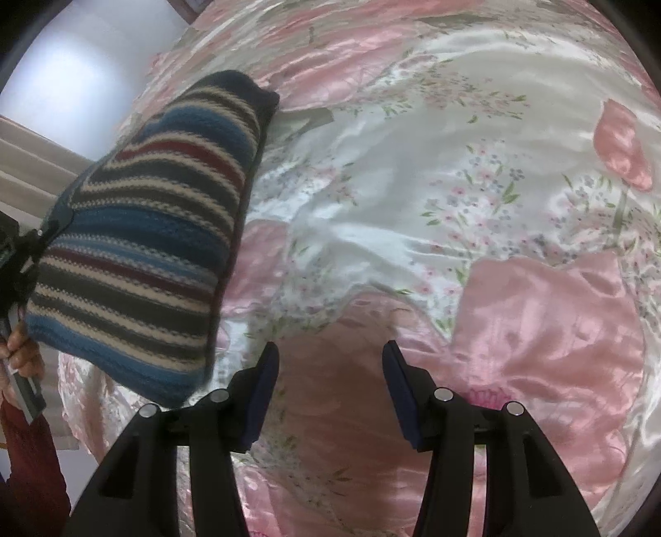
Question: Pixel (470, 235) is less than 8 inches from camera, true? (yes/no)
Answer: yes

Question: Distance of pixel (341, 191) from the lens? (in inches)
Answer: 6.7 inches

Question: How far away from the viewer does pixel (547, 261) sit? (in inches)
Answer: 3.6 inches

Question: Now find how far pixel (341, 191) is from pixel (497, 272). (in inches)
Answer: 4.5 inches

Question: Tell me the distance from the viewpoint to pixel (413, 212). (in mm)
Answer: 139 millimeters

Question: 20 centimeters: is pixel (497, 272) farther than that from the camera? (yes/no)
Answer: no

